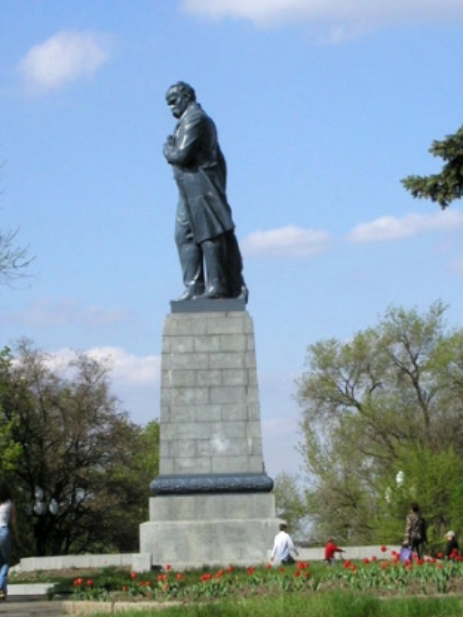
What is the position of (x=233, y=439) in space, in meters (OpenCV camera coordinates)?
(0.03, 1.98, 21.71)

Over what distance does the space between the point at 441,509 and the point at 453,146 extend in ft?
115

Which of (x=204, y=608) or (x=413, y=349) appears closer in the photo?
(x=204, y=608)

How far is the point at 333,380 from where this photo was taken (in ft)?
182

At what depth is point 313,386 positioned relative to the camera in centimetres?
5565

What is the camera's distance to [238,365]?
72.3 feet

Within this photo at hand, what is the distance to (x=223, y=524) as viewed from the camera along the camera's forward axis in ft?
67.9

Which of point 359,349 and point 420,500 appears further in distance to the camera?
point 359,349

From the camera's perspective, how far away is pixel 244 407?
21888 millimetres

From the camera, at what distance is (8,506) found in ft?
55.6

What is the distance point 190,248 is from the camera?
22657 millimetres

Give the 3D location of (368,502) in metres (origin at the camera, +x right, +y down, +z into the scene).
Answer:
(5.04, 7.11, 52.87)

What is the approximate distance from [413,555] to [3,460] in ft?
107

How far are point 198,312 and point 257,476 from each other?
2.79 m

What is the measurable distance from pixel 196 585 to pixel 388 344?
41509 mm

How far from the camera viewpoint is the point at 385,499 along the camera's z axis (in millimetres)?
48252

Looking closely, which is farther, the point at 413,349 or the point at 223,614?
the point at 413,349

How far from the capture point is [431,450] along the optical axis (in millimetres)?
52202

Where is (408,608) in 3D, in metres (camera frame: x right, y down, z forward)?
(1.24, 2.10, 10.06)

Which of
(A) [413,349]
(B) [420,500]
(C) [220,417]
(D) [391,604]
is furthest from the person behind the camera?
(A) [413,349]

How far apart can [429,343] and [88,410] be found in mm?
13561

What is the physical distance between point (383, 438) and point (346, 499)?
2645 mm

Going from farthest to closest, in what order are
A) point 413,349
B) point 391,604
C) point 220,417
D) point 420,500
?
point 413,349
point 420,500
point 220,417
point 391,604
